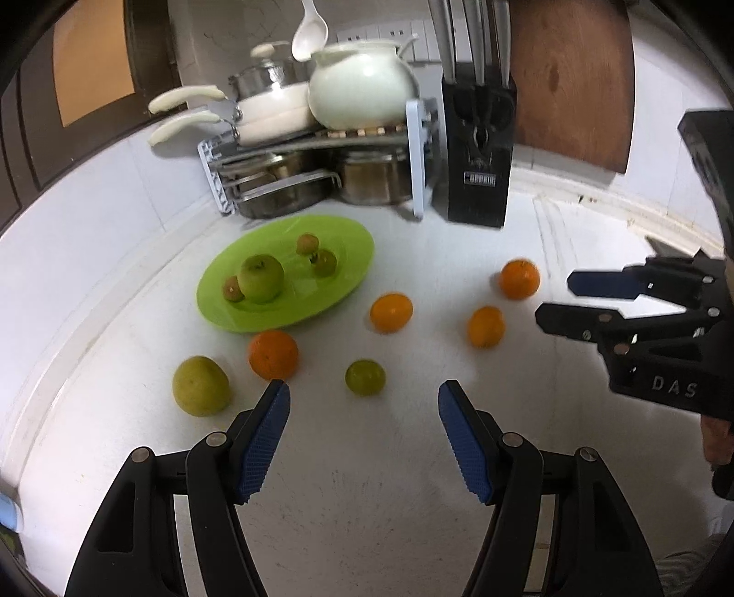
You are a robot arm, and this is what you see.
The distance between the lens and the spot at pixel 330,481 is 16 cm.
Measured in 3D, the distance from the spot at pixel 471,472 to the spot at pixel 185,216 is 57 cm.
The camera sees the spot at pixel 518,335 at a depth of 22 cm.
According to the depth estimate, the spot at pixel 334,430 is 19 cm from the camera.
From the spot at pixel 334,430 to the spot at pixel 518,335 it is 17 cm.
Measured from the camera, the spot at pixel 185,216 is 44 cm away.
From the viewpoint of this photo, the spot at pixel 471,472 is 7 cm away.
